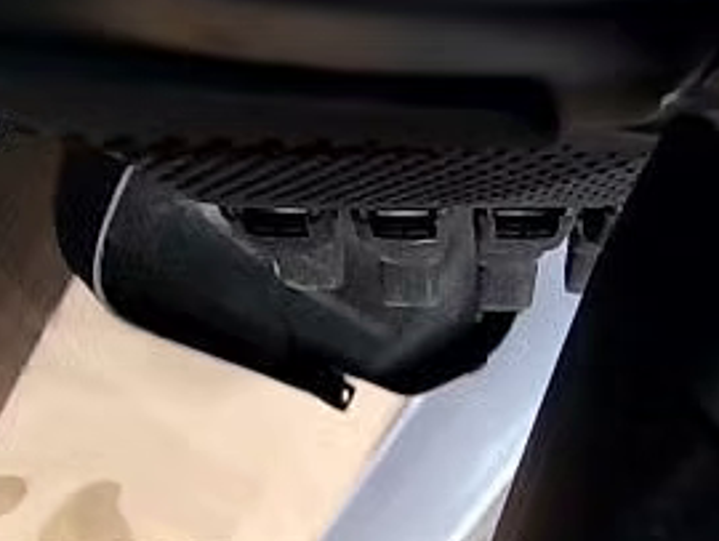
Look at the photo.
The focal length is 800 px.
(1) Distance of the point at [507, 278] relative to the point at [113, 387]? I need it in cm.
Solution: Approx. 25.4 centimeters
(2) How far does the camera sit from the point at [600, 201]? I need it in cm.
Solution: Approx. 9.4 centimeters
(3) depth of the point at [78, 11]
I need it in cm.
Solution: Approx. 5.8 centimeters
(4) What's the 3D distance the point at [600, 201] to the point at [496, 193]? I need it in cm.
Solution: Approx. 1.4 centimeters
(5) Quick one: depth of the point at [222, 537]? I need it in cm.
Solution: Approx. 45.4 centimeters
